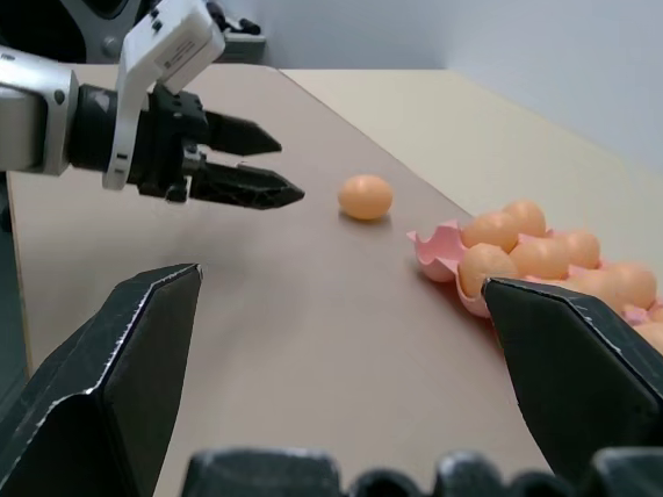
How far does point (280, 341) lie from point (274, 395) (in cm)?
4.1

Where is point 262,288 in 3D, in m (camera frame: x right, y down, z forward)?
(-0.048, 0.028, 0.324)

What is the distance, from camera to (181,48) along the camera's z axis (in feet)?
0.741

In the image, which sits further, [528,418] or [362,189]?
[362,189]

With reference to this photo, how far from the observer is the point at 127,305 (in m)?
0.069

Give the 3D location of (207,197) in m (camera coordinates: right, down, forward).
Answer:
(-0.079, -0.032, 0.290)

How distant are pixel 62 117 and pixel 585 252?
0.363m

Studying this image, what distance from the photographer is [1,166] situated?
0.223 meters

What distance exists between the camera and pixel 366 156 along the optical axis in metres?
0.543

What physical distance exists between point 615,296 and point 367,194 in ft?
0.652

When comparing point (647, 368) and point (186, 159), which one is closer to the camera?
point (647, 368)

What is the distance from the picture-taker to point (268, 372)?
0.871ft

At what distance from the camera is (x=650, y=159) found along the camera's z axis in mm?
668

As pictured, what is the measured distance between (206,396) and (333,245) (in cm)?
17.6

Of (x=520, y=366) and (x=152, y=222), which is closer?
(x=520, y=366)

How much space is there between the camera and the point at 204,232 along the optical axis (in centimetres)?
36.3

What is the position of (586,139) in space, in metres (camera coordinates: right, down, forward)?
(0.402, -0.171, 0.735)

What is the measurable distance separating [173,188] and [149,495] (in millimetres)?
221

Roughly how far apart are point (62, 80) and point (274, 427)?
0.208 m

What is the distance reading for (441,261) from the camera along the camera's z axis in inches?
13.18

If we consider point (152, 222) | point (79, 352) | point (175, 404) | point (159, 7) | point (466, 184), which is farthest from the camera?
point (466, 184)

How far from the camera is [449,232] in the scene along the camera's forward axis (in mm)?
377

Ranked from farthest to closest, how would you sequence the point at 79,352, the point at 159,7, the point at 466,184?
the point at 466,184
the point at 159,7
the point at 79,352
